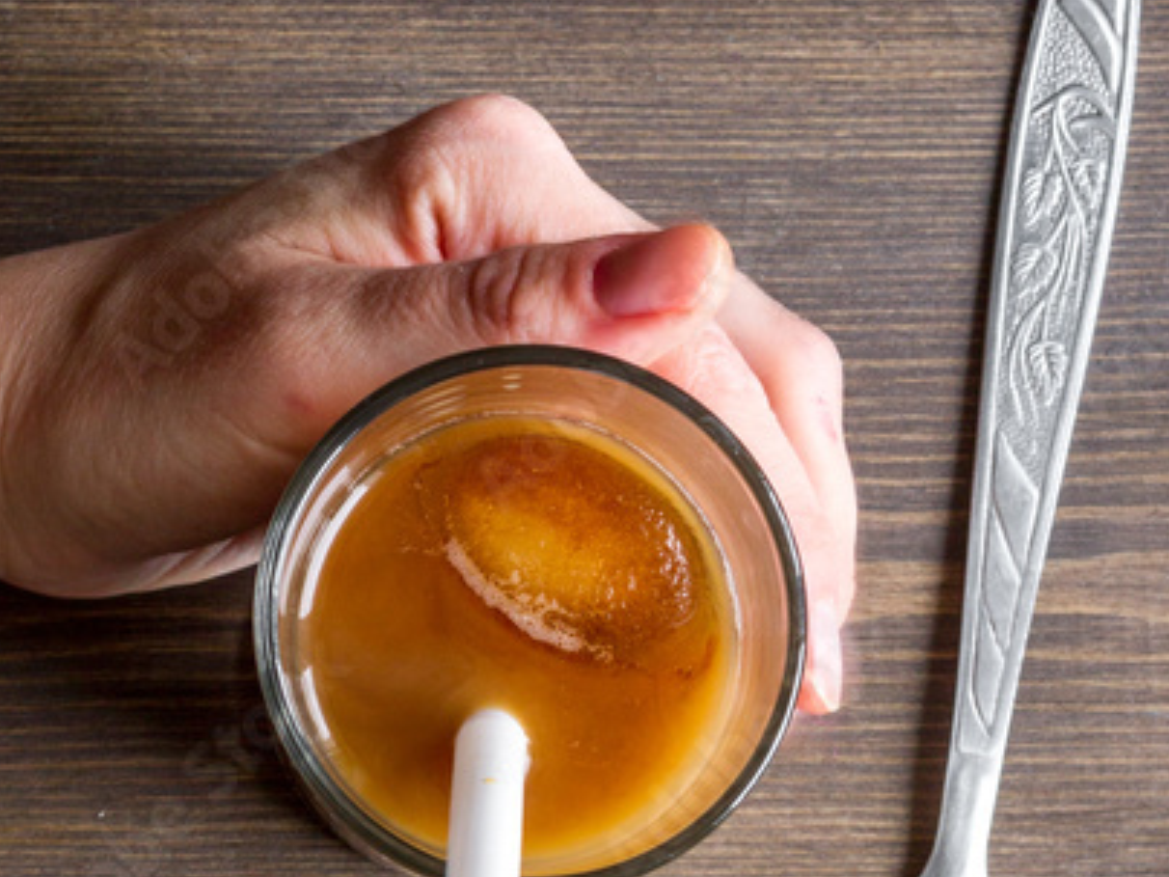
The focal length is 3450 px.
Q1. How far from the camera would you say the glass cup is (m)?
A1. 0.432

Q2. For the log: distance between the engraved spoon handle located at [1037, 371] and the metal spoon located at [993, 638] (m)?
A2. 0.040

Q3. how far away is the engraved spoon handle from the camera in this shot
Measure in m.
A3. 0.508

